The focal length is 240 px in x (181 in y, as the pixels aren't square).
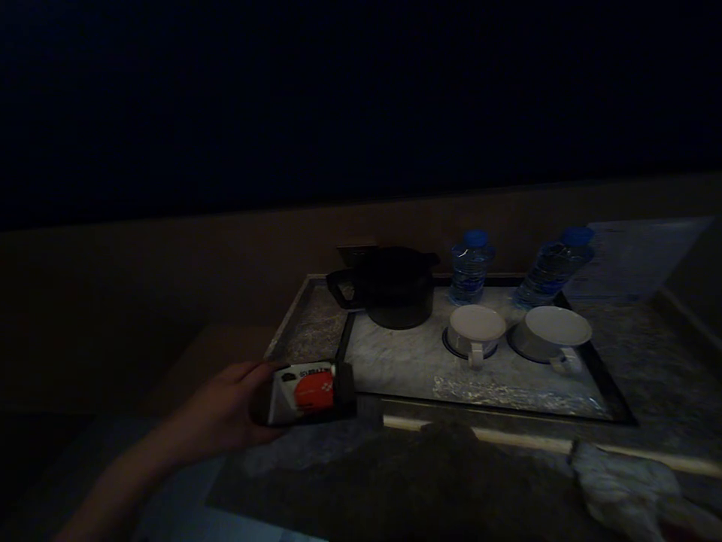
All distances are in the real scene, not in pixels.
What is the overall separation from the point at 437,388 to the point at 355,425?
0.148m

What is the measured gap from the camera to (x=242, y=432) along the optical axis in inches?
9.32

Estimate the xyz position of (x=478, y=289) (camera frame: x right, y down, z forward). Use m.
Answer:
(0.215, 0.044, 0.435)

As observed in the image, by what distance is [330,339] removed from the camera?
0.509 meters

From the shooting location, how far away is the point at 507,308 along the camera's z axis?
46.6 centimetres

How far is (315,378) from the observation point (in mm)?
302

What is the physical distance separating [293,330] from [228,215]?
923 millimetres

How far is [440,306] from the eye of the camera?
50.9cm

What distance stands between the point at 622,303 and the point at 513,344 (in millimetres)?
243

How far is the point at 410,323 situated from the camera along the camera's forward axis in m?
0.467

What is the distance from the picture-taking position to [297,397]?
30.2 cm

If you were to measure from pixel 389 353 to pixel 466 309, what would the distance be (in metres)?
0.183

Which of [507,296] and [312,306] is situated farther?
[312,306]

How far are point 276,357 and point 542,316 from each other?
0.498m

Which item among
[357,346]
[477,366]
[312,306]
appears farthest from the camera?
[312,306]

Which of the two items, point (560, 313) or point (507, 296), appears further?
point (507, 296)

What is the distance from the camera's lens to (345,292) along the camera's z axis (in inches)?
19.42

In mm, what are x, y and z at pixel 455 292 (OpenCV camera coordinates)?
(185, 57, 466)

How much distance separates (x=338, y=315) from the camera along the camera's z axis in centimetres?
55.0

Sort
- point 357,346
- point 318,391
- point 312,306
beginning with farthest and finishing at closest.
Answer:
1. point 312,306
2. point 357,346
3. point 318,391

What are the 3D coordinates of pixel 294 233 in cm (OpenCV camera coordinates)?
(-27.7, -20.9, 101.7)

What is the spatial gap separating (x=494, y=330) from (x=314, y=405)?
282 mm

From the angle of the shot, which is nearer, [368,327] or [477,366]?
[477,366]
